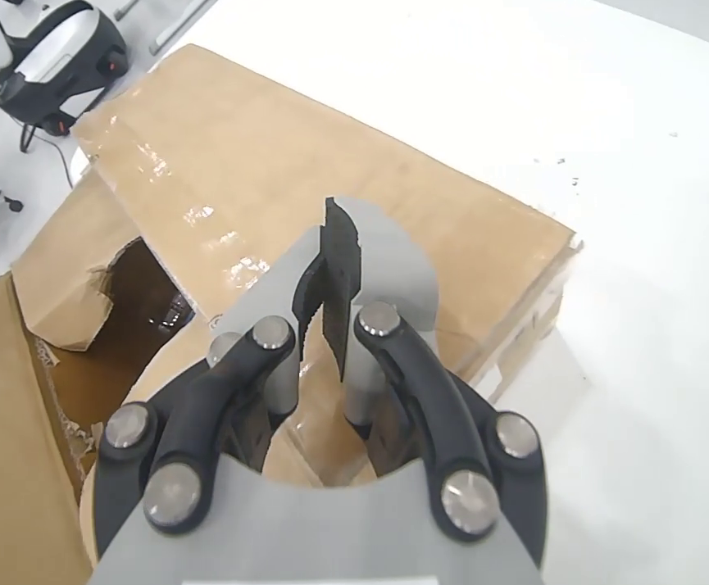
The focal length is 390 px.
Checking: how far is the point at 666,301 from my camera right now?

Depth: 256 mm.

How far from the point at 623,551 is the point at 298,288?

roughly 262 mm

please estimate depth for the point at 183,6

1741 mm or so.

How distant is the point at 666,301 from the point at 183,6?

approx 2347 mm

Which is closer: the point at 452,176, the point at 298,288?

I'd say the point at 298,288.

